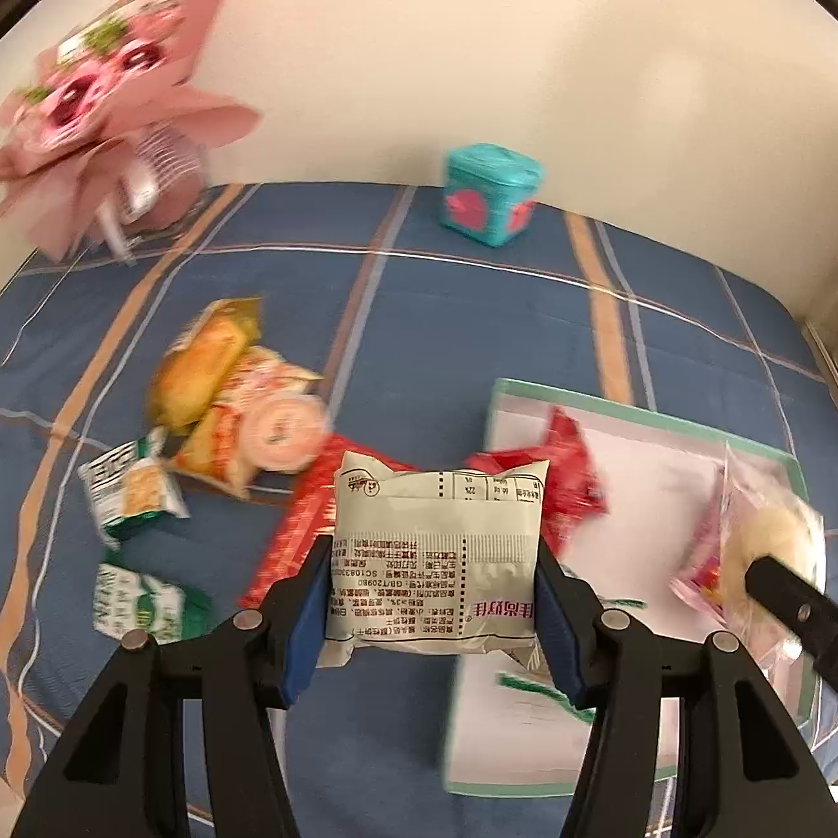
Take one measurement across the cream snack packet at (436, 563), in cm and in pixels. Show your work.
Actual size ≈ 5.2 cm
Edge pixels: (332, 555), (534, 571)
Apparent size = √((534 − 332)² + (571 − 555)²) = 203 px
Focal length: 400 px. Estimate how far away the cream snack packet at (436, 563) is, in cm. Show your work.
Depth = focal length × actual size / apparent size = 400 × 5.2 / 203 = 10.2 cm
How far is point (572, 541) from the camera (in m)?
0.218
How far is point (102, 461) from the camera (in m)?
0.188
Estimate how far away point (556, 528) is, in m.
0.184
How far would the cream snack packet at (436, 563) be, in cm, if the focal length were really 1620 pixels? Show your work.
Depth = focal length × actual size / apparent size = 1620 × 5.2 / 203 = 41.5 cm
